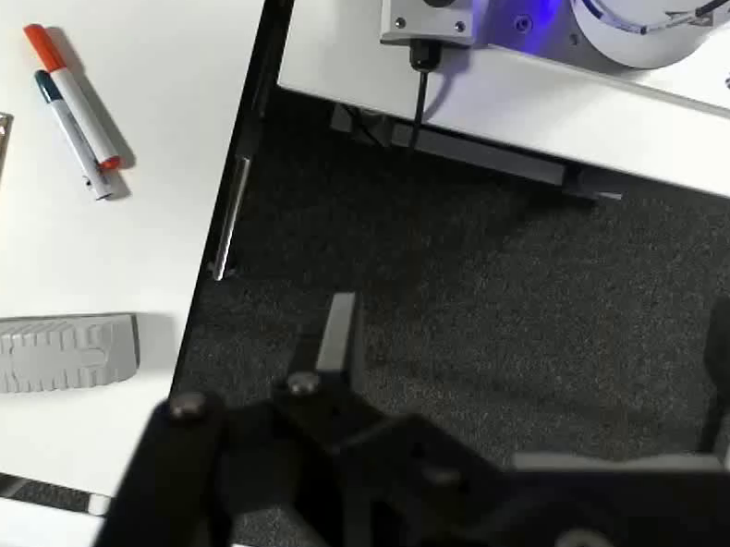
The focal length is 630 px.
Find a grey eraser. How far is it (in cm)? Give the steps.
Pixel: (33, 352)
Edges: (51, 317), (55, 389)
Span in the image = √((55 − 51)² + (389 − 317)²) = 72 px
Physical span ≈ 6.3 cm
Distance from the camera = focal length × physical span / span in the image = 630 × 6.3 / 72 = 55.1 cm
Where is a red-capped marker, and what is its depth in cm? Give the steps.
Pixel: (103, 149)
Edges: (33, 24), (113, 169)
Span in the image = √((113 − 33)² + (169 − 24)²) = 166 px
Physical span ≈ 13.9 cm
Distance from the camera = focal length × physical span / span in the image = 630 × 13.9 / 166 = 52.8 cm
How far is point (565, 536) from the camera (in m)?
0.07
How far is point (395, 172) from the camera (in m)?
1.34
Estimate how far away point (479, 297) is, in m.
1.38
